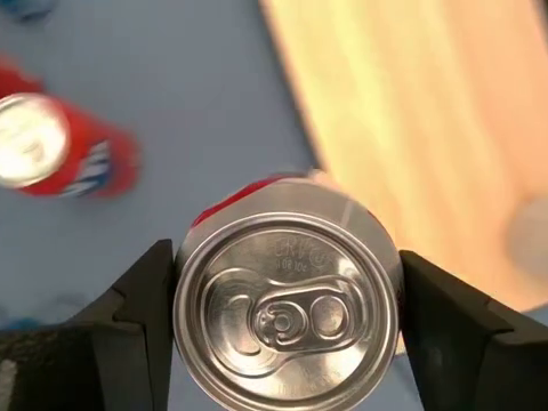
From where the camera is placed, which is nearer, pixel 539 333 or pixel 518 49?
pixel 539 333

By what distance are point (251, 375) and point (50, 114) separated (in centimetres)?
20.6

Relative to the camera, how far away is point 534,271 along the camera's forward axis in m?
0.281

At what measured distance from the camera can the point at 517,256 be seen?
0.963ft

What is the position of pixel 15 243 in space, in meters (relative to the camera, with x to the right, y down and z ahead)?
(-0.246, 0.036, 0.339)

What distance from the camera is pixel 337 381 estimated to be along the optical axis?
8.9 centimetres

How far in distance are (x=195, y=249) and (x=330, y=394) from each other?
48 mm

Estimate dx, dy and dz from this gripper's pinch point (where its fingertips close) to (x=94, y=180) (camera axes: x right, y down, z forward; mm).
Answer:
(-133, -36, 145)

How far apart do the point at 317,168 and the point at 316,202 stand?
0.252 meters

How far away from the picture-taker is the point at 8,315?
339mm

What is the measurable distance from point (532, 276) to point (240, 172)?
25.4 centimetres

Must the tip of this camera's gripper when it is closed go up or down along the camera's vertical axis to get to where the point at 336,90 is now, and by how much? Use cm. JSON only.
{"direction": "up", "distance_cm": 11.1}

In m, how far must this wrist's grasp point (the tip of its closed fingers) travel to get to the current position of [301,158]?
0.240

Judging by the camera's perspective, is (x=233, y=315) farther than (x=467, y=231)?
No

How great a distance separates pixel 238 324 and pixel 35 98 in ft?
0.689

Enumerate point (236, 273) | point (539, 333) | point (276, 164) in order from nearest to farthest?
1. point (539, 333)
2. point (236, 273)
3. point (276, 164)

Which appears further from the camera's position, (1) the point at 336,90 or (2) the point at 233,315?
(1) the point at 336,90

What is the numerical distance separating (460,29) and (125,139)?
291 mm

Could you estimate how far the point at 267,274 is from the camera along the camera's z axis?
0.088m

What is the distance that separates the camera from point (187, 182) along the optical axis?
34.0 centimetres

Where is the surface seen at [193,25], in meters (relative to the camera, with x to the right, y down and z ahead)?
(-0.076, -0.167, 0.341)

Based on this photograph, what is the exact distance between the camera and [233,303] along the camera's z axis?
0.289 ft

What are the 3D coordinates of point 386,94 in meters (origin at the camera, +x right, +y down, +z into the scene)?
(0.090, -0.089, 0.301)

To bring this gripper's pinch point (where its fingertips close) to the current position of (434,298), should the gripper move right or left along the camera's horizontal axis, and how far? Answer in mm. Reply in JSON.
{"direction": "right", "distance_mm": 27}

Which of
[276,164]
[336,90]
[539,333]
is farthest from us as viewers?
[276,164]

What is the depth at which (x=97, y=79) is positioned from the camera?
0.340 meters

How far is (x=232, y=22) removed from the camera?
34.1cm
